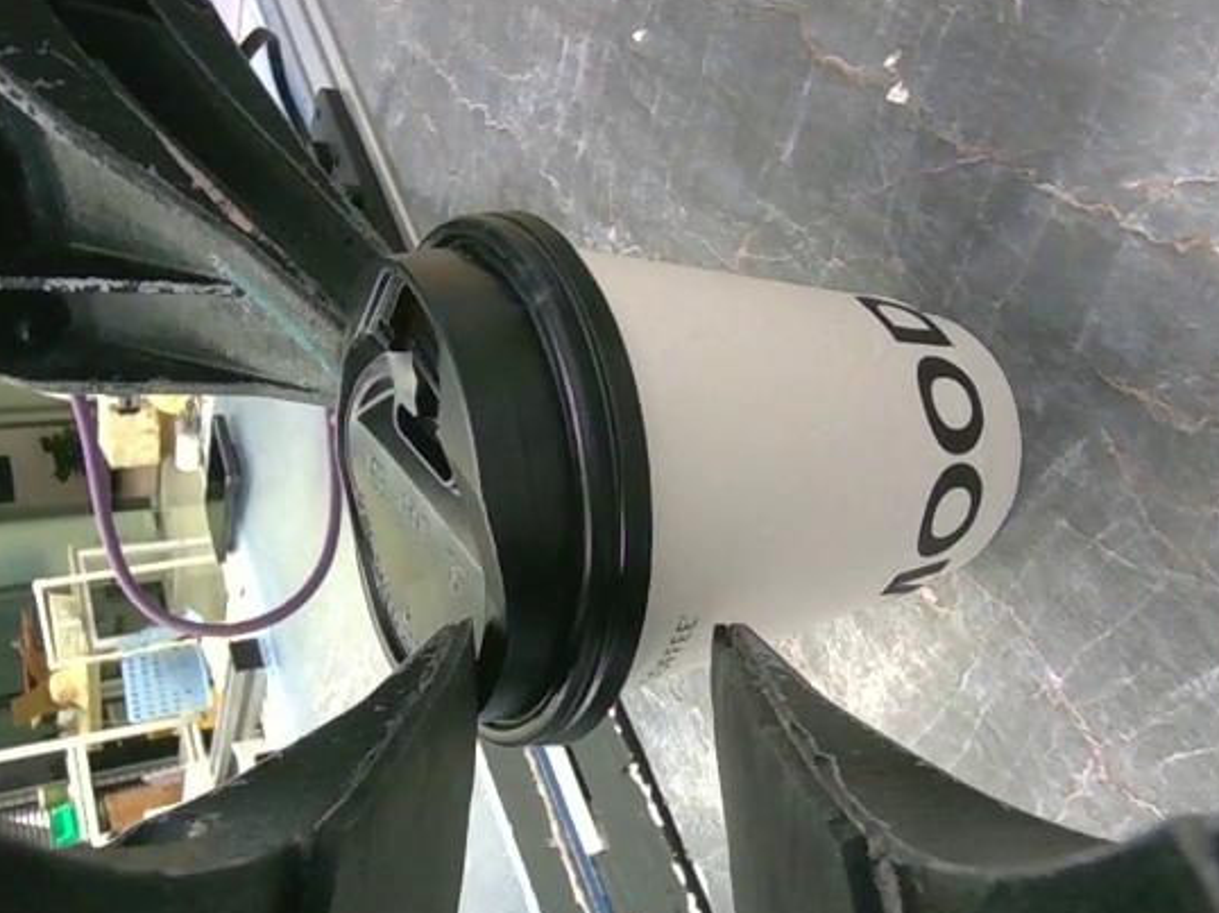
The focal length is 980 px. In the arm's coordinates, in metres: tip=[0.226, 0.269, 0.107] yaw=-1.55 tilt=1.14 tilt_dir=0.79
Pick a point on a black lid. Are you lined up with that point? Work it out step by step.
Black lid: at (488, 445)
Going straight down, the gripper lands at: (651, 633)
Error right in the image ~ 0.003 m
Error up in the image ~ 0.032 m
Image right, in the arm's axes = (cos(yaw), sin(yaw)) = (cos(-1.55), sin(-1.55)) = (0.021, -1.000)
Image up, in the arm's axes = (-sin(yaw), cos(yaw)) = (1.000, 0.021)
Move = error right * image right + error up * image up = 0.003 * (0.021, -1.000) + 0.032 * (1.000, 0.021) = (0.032, -0.002) m
Target = tip + move = (0.226, 0.269) + (0.032, -0.002) = (0.258, 0.267) m
Distance to move = sqrt(0.032**2 + (-0.002)**2) = 0.032 m
Lined up (within 0.02 m)? 0.032 >= 0.02, so no
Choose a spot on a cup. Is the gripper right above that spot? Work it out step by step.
Cup: at (669, 451)
Going straight down, the gripper lands at: (651, 633)
Error right in the image ~ 0.010 m
Error up in the image ~ 0.030 m
Image right, in the arm's axes = (cos(yaw), sin(yaw)) = (cos(-1.55), sin(-1.55)) = (0.021, -1.000)
Image up, in the arm's axes = (-sin(yaw), cos(yaw)) = (1.000, 0.021)
Move = error right * image right + error up * image up = 0.010 * (0.021, -1.000) + 0.030 * (1.000, 0.021) = (0.030, -0.009) m
Target = tip + move = (0.226, 0.269) + (0.030, -0.009) = (0.256, 0.260) m
Distance to move = sqrt(0.030**2 + (-0.009)**2) = 0.031 m
Lined up (within 0.02 m)? 0.031 >= 0.02, so no
